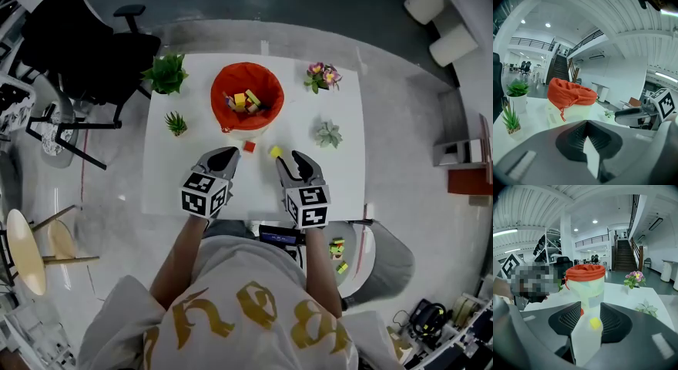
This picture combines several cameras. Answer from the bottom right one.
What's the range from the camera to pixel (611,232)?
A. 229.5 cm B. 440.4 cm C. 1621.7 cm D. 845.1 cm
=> A
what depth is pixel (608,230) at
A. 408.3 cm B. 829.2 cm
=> A
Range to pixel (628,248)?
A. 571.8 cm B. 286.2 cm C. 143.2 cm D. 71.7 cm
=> B
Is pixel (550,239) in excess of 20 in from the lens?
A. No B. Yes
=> B
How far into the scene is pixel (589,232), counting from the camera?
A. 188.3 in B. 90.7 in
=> A
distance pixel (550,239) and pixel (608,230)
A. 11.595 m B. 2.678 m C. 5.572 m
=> C
